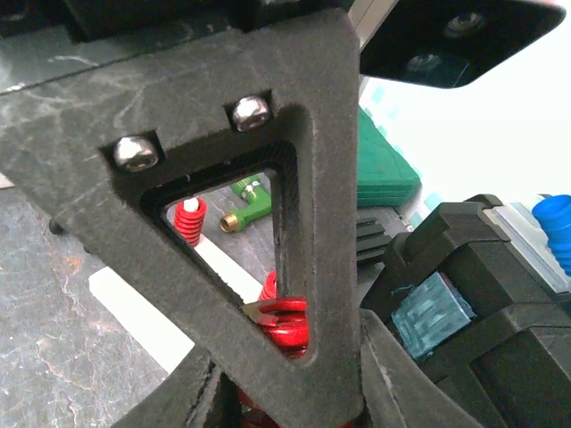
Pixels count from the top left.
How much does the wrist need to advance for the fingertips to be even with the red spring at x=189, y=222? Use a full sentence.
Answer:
The approach-axis offset between the TCP and the red spring at x=189, y=222 is 230mm.
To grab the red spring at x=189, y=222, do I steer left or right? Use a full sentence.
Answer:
Relative to the gripper, the red spring at x=189, y=222 is on the left.
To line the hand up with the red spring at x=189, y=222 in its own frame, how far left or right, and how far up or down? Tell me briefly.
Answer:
Shift 98mm left and 91mm down.
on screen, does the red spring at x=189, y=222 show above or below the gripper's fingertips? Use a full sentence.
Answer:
The red spring at x=189, y=222 appears above the gripper's fingertips in the photo.
